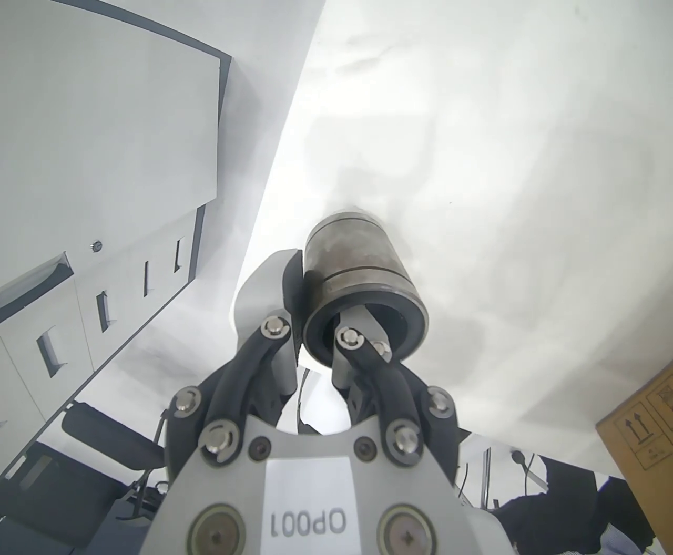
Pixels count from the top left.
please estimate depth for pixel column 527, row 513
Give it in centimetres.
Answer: 66.0 cm
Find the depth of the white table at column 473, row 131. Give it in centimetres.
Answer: 12.7 cm
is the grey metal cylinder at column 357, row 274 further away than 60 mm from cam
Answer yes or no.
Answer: yes
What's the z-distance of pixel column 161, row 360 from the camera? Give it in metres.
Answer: 1.345 m
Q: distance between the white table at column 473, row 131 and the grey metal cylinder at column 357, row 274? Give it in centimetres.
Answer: 10.2 cm
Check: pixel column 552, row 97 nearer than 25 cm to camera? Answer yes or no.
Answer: yes
